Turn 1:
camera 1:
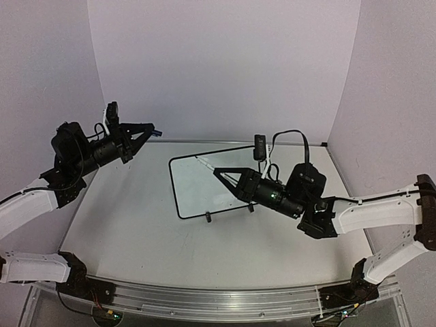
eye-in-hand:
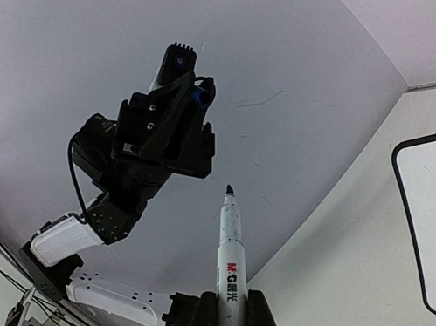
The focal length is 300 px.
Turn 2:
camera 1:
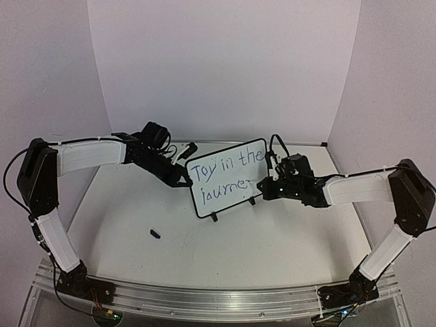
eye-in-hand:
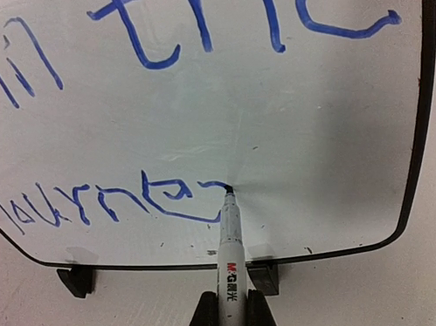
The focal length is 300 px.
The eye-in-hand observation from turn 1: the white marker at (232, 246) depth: 10.6 cm
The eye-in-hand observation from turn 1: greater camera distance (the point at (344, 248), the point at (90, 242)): the point at (344, 248)
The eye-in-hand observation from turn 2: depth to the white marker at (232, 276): 9.6 cm
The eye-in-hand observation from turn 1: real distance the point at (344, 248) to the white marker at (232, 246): 48.3 cm
